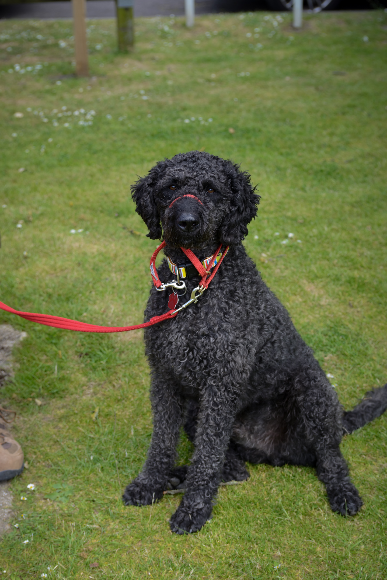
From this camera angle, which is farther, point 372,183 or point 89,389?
point 372,183

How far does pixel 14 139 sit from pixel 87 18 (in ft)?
20.0

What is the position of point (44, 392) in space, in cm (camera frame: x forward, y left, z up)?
(367, 109, -75)

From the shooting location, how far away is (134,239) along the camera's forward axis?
5.35 m

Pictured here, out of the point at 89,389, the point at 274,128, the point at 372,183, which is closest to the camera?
the point at 89,389

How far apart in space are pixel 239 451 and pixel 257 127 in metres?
5.65

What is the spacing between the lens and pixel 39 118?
8098 mm

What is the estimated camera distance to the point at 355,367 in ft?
12.6

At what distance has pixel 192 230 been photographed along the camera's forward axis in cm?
241

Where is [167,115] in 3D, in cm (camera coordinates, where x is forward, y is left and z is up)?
(795, 42, 276)

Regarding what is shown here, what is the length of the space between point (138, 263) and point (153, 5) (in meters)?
10.5

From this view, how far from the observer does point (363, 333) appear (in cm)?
415

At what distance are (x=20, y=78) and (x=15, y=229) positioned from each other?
5164mm

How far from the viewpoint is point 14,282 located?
4.68 m

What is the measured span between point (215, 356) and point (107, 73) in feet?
27.0

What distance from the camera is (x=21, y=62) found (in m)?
9.90

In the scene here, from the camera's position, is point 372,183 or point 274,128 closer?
point 372,183

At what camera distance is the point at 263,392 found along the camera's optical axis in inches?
113

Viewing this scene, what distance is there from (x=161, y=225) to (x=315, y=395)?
1.29m

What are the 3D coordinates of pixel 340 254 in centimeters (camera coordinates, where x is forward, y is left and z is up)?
(508, -149, 36)

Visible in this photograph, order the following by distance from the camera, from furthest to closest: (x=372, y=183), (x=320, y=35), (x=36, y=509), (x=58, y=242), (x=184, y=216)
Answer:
1. (x=320, y=35)
2. (x=372, y=183)
3. (x=58, y=242)
4. (x=36, y=509)
5. (x=184, y=216)

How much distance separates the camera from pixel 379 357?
3925 mm

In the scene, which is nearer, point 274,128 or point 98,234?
point 98,234
